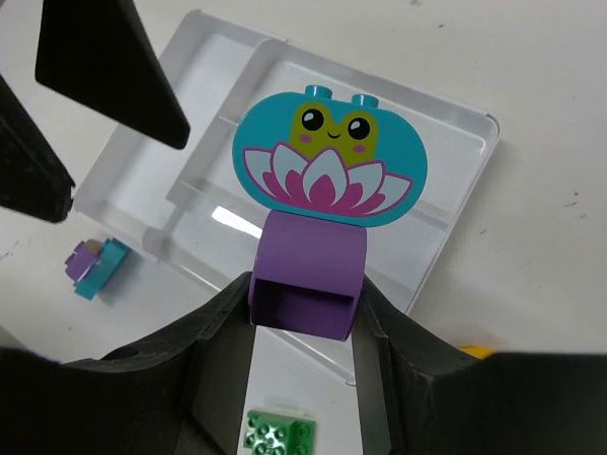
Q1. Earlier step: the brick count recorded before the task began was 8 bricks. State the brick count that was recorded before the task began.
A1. 8 bricks

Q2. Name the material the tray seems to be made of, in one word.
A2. plastic

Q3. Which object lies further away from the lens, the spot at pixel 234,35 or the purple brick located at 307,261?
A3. The spot at pixel 234,35.

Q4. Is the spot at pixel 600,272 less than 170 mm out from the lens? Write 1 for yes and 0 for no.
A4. 0

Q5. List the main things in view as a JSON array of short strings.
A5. ["black gripper fingers", "teal brick with a frog and flower picture", "purple brick", "white tray", "small purple and teal bricks", "green brick", "yellow object"]

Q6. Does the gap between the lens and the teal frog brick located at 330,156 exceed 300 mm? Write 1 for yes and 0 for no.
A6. 0

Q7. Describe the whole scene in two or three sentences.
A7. A black gripper holds a purple brick joined to a rounded teal brick printed with a smiling frog and a pink and white flower. Beneath it, a white divided tray sits on a pale, marked surface. Other colourful pieces lie around the tray, including purple and teal ones on the left and a green one near the bottom.

